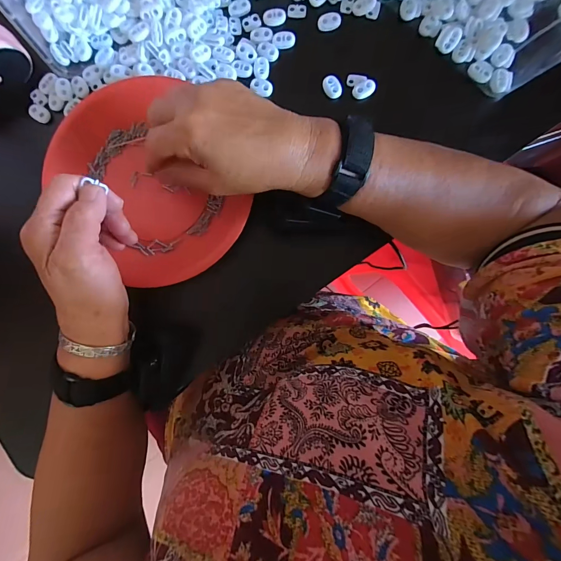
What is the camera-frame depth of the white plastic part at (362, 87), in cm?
32.2
